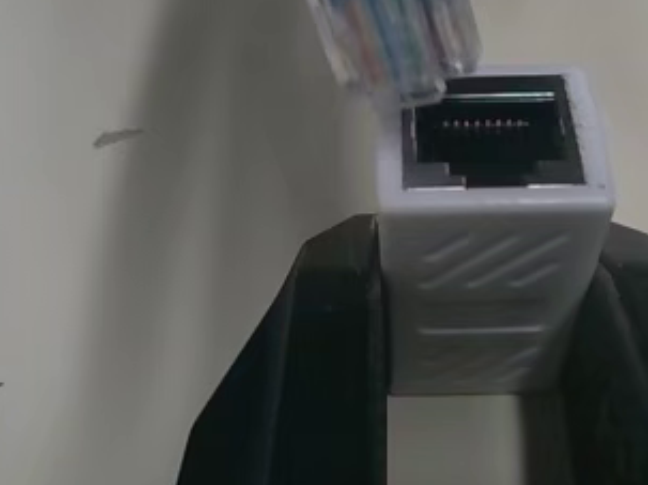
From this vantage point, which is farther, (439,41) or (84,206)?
(84,206)

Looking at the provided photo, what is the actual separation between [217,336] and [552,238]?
0.046 meters

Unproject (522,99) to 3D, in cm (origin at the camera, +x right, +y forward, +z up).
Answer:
(1.9, 7.8, 1.4)

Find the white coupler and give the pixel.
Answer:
(490, 206)

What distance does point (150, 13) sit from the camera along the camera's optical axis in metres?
0.141

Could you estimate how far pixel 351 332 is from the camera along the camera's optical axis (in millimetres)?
72

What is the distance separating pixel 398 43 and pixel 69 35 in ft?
0.288

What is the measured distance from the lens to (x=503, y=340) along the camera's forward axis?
0.086 m

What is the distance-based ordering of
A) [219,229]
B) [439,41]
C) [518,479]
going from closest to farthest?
[439,41] → [518,479] → [219,229]

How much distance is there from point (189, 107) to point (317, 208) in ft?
0.092

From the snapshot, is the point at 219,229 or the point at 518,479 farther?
the point at 219,229

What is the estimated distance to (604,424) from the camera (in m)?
0.075

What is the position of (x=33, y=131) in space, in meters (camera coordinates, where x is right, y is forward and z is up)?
(-0.042, 0.126, 0.017)

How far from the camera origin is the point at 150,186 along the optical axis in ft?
0.389

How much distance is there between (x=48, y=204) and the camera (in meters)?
0.118

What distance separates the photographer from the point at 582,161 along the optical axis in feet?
0.241

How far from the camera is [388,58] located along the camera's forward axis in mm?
68
